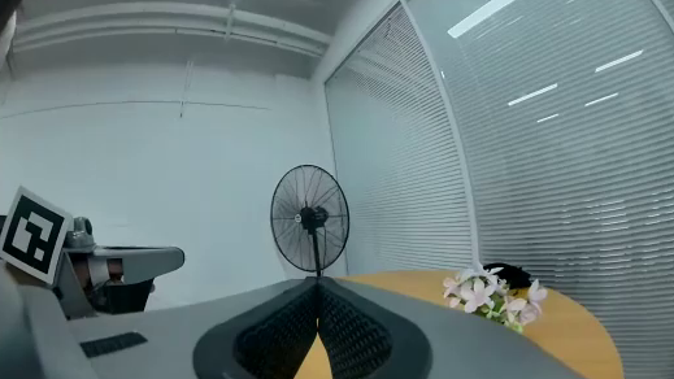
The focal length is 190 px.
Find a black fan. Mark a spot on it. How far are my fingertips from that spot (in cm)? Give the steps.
Where the fingertips would meet: at (304, 270), depth ≈ 10.7 cm
Black fan: at (309, 212), depth ≈ 145.1 cm
Ahead = object depth − fingertip depth = 145.1 − 10.7 = 134.4 cm
Right of the fingertips ≈ -4.8 cm
Down from the fingertips ≈ 19.5 cm
Distance = √(ahead² + right² + down²) = √(134.4² + (-4.8)² + 19.5²) = 135.9 cm
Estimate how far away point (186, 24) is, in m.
1.30
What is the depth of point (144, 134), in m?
1.38
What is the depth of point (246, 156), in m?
1.74
